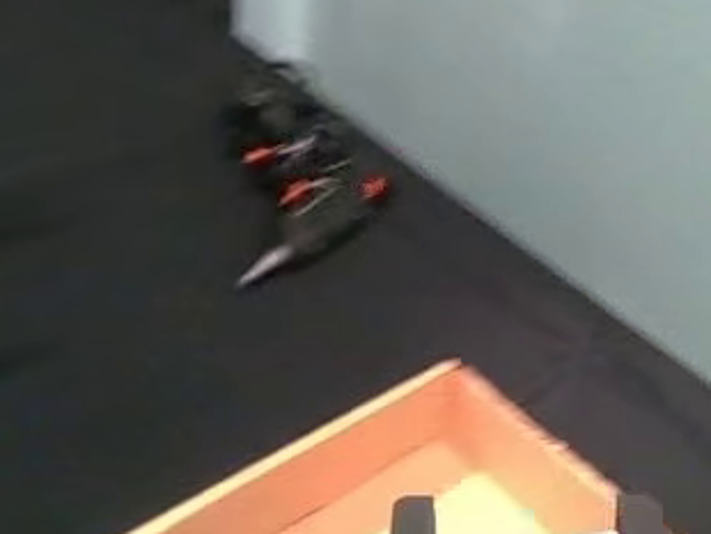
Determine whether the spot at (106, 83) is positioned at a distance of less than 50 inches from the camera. yep
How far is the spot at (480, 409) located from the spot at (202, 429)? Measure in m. ~0.113 metres
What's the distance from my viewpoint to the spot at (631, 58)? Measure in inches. The camera is 28.5 inches from the spot at (631, 58).
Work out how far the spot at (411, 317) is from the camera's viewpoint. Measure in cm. Around 44.9 centimetres.
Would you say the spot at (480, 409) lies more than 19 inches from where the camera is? nope
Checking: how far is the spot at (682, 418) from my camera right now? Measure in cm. Roughly 41.2 centimetres.
